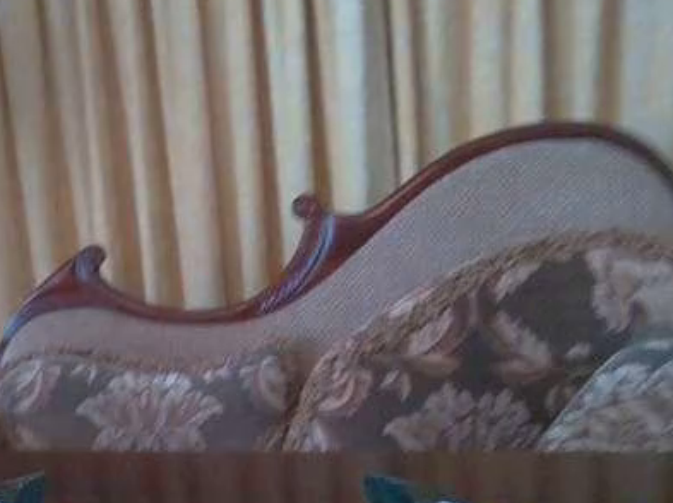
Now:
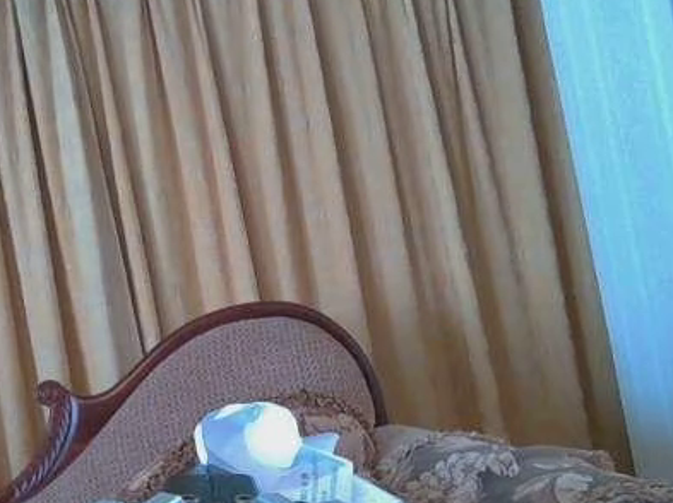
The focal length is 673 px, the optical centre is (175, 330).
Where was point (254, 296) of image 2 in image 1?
[538, 115]
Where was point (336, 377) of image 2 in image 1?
[650, 217]
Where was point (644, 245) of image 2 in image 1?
out of view
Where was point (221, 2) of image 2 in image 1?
out of view
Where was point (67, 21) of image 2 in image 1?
out of view
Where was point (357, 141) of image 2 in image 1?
out of view
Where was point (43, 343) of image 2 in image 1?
[290, 155]
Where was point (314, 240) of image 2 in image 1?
[631, 47]
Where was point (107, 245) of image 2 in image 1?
[371, 47]
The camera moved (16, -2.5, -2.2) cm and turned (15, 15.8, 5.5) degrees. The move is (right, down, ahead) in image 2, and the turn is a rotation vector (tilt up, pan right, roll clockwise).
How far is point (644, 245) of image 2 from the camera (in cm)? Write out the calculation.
Same point in image 1: out of view, so can't triangulate
Depth ≈ 163.7 cm
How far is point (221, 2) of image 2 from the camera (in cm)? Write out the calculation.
Same point in image 1: out of view, so can't triangulate
Depth ≈ 225.8 cm
